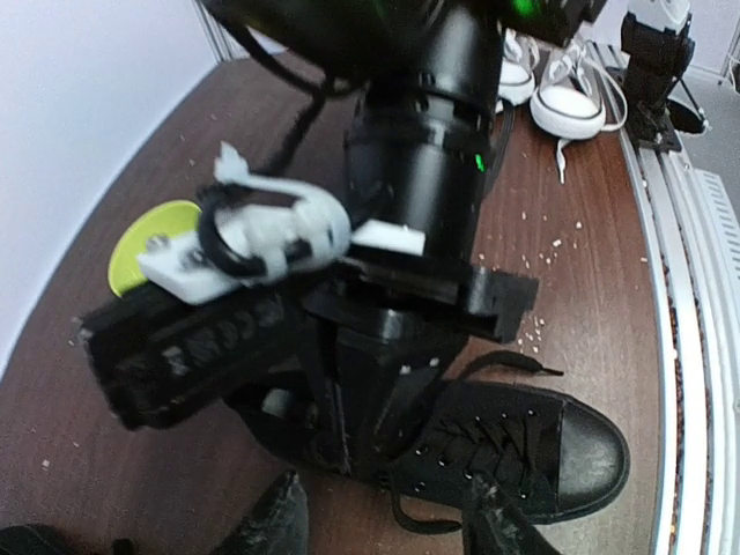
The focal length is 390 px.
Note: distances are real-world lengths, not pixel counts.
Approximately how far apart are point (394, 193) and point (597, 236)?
27.1 centimetres

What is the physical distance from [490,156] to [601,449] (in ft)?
0.580

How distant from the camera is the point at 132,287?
0.073 metres

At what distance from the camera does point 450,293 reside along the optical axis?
110 mm

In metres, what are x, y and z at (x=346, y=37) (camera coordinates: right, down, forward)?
(-0.009, -0.068, 0.090)

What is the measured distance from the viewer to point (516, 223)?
33.4cm

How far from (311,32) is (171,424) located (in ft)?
0.327

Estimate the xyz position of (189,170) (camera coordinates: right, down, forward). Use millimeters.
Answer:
(-254, -158, 460)

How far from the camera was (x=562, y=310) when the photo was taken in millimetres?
284

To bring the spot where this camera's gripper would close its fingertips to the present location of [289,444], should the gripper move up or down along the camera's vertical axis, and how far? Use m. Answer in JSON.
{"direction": "down", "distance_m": 0.039}

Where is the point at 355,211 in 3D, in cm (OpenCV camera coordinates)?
(-0.8, -2.7, 13.0)

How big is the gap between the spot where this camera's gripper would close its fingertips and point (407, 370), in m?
0.052

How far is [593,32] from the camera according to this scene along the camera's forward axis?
1.714 feet

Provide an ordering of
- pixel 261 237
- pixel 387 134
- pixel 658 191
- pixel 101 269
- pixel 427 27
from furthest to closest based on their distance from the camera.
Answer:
pixel 101 269
pixel 658 191
pixel 387 134
pixel 427 27
pixel 261 237

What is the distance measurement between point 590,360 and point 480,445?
0.409ft

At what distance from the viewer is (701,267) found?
10.98 inches

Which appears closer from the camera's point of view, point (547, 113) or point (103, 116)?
point (547, 113)

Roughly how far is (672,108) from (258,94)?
623mm

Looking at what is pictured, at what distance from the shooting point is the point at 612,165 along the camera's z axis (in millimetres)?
359

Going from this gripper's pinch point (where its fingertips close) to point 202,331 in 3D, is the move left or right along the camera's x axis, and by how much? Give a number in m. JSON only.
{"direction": "left", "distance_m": 0.037}

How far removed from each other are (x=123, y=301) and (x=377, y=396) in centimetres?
8.7

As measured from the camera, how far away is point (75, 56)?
38.5 cm

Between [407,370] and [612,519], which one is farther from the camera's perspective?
[612,519]

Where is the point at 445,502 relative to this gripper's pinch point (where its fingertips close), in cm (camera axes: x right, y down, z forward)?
(3.6, 6.8, 10.4)

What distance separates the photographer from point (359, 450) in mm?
145

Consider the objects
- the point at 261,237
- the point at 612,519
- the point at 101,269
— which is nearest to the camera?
the point at 261,237

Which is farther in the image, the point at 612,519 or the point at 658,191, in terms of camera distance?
the point at 658,191
